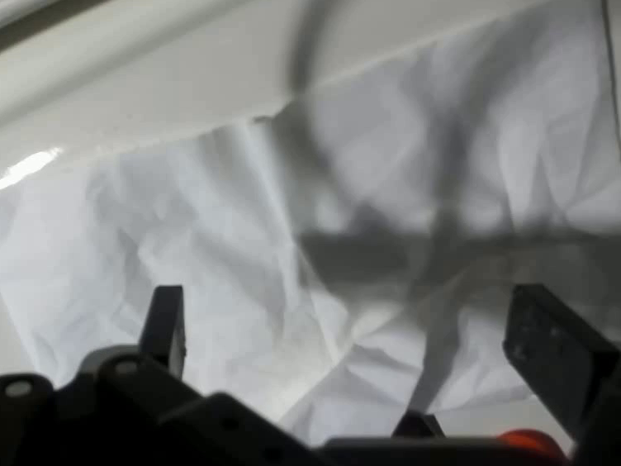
(1) What is the Euclidean distance between the crumpled white sheet at (215, 251) and the spot at (246, 244), in centimeters? A rough figure will do. Spell it out.
Solution: One centimetre
(2) What is the Euclidean distance between the spot at (271, 276) and the spot at (282, 391), in centimeters? A rough figure will do. Spell it out.
Solution: Five centimetres
(3) What is the Euclidean distance between the spot at (508, 120) and the spot at (71, 289), in centimeters? A rough figure will do. Spell it out.
Solution: Sixteen centimetres
(4) What is the Euclidean distance between the spot at (428, 216) and the spot at (590, 260), in centimeters? A rough figure will do. Spell it out.
Solution: Five centimetres
(5) If I'm looking through this camera, how far away is the crumpled white sheet at (215, 251), in centimeters? A rough figure will do. Spell it out.
Solution: Twenty centimetres
(6) What depth would a depth sensor at the camera report for the spot at (271, 276), in centimeters? A rough figure will do. Spell it out.
Solution: Twenty-one centimetres
(7) Compare the depth of the spot at (508, 120) and the spot at (282, 391). Which is farther?
Solution: The spot at (282, 391)
(8) Estimate how far from the lens the spot at (590, 260) is. Report lengths in centimeters. A rough figure will do. Spell it out.
Solution: Twenty-one centimetres
